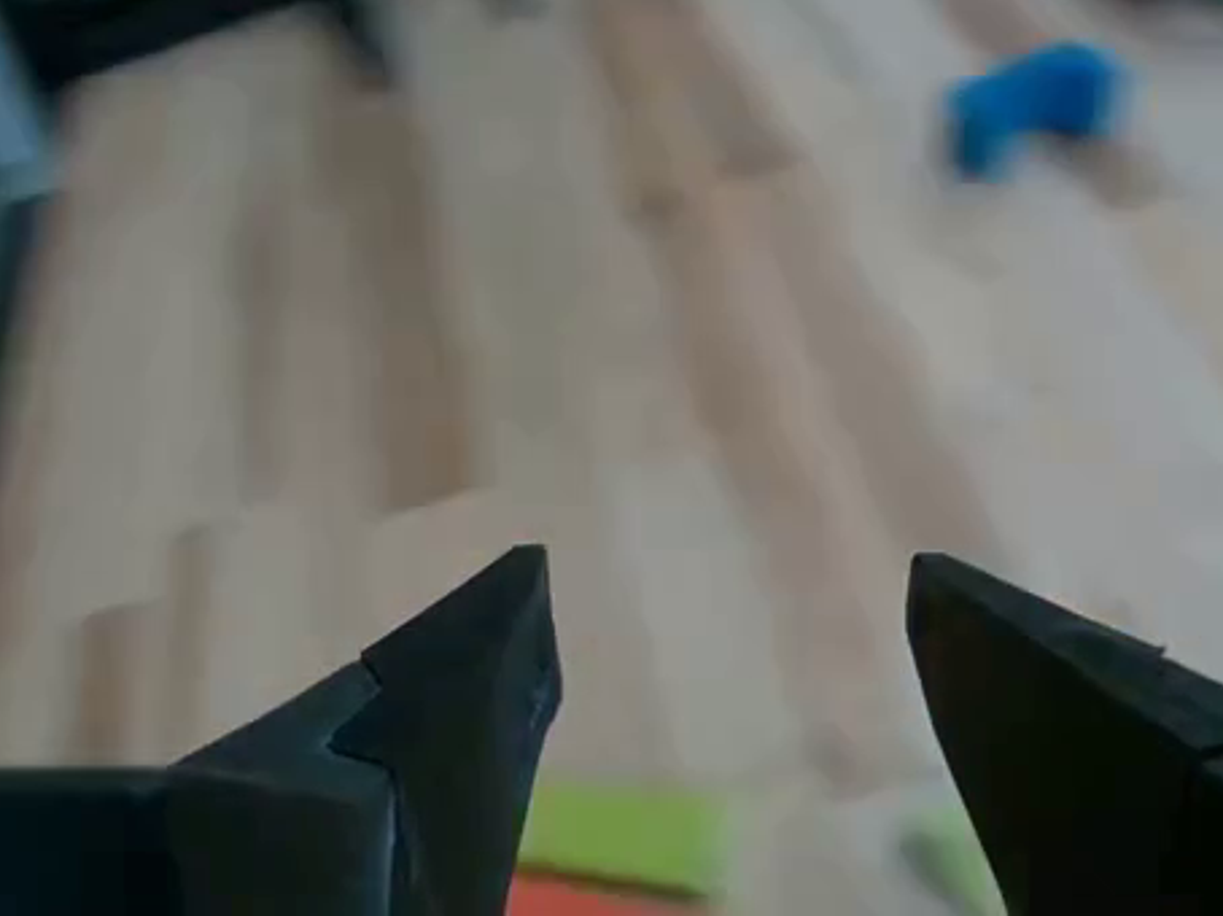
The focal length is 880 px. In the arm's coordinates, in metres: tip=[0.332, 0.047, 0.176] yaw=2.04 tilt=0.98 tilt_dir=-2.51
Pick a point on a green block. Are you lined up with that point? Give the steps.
Green block: pixel (631, 836)
Spot straight below the gripper: (833, 840)
Gap right in the image ≈ -0.056 m
Gap up in the image ≈ 0.000 m
Image right, in the arm's axes = (cos(yaw), sin(yaw)) = (cos(2.04), sin(2.04)) = (-0.452, 0.892)
Image up, in the arm's axes = (-sin(yaw), cos(yaw)) = (-0.892, -0.452)
Move = gap right × image right + gap up × image up = -0.056 × (-0.452, 0.892) + 0.000 × (-0.892, -0.452) = (0.025, -0.050) m
Goal = tip + move = (0.332, 0.047) + (0.025, -0.050) = (0.357, -0.003) m
Length of the move = √(0.025² + (-0.050)²) = 0.056 m
Lined up (within 0.02 m)? 0.056 ≥ 0.02, so no
